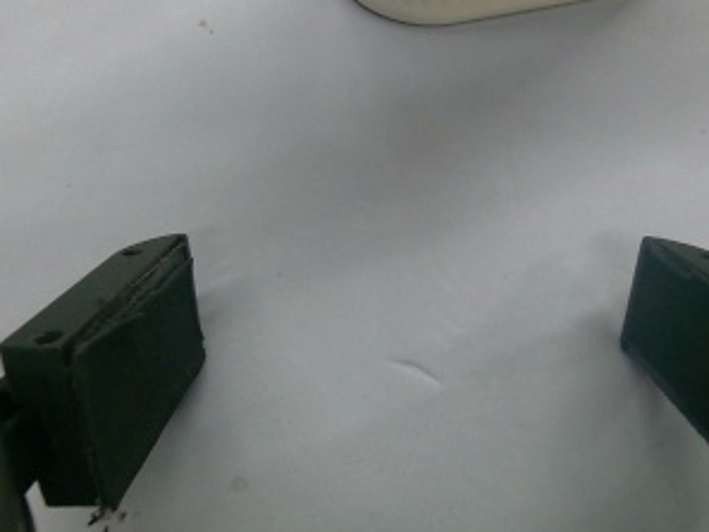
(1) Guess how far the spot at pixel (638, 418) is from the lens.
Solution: 9.5 centimeters
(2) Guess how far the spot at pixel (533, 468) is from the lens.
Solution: 9.2 centimeters
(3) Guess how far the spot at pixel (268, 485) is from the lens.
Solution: 9.3 centimeters
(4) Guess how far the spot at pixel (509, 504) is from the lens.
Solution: 9.0 centimeters
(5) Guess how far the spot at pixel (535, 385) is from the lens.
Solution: 9.8 centimeters
